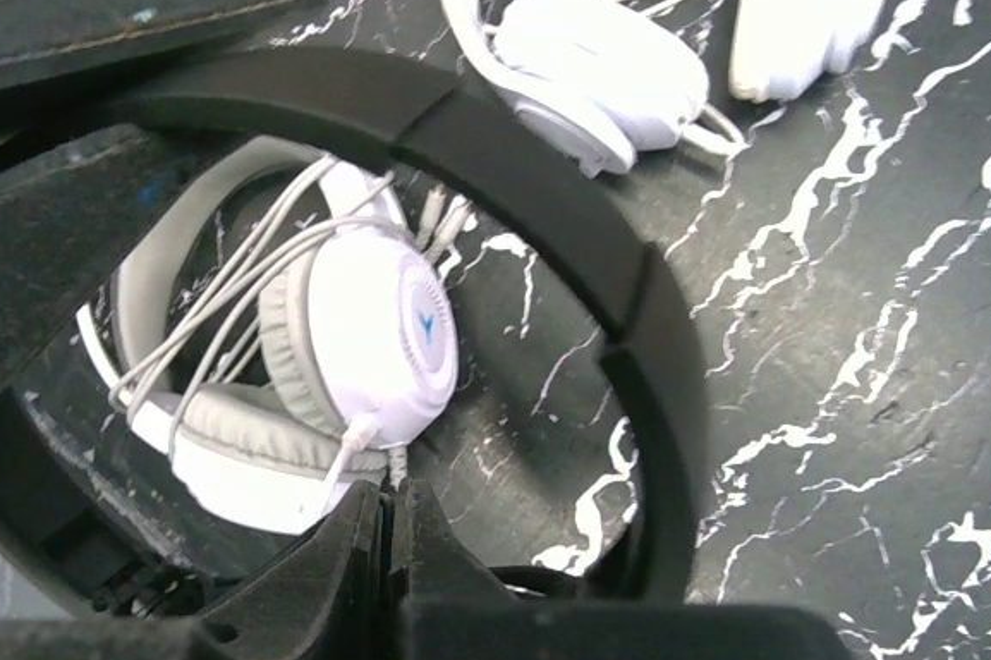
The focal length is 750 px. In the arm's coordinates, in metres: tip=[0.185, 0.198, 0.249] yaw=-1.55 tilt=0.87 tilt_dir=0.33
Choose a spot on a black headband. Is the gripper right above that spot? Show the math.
Black headband: at (363, 103)
Going straight down, the gripper lands at: (564, 420)
Gap right in the image ≈ 0.022 m (measured in the arm's xy plane; from this camera angle, the point appears left of the landing spot)
Gap up in the image ≈ 0.054 m
Image right, in the arm's axes = (cos(yaw), sin(yaw)) = (cos(-1.55), sin(-1.55)) = (0.021, -1.000)
Image up, in the arm's axes = (-sin(yaw), cos(yaw)) = (1.000, 0.021)
Move = gap right × image right + gap up × image up = 0.022 × (0.021, -1.000) + 0.054 × (1.000, 0.021) = (0.054, -0.021) m
Target = tip + move = (0.185, 0.198) + (0.054, -0.021) = (0.239, 0.177) m
Distance to move = √(0.054² + (-0.021)²) = 0.058 m
Lined up (within 0.02 m)? 0.058 ≥ 0.02, so no
